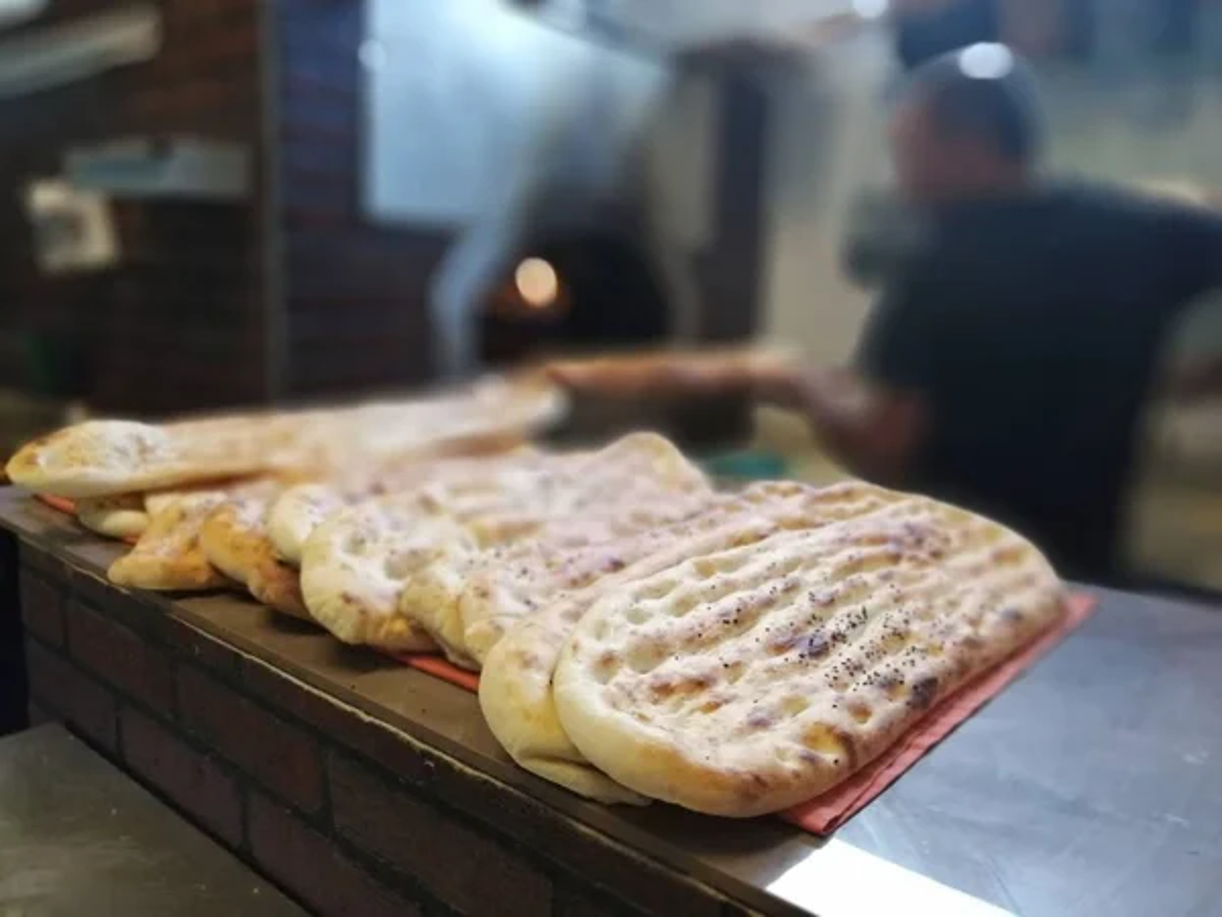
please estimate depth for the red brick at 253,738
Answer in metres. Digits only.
1.30
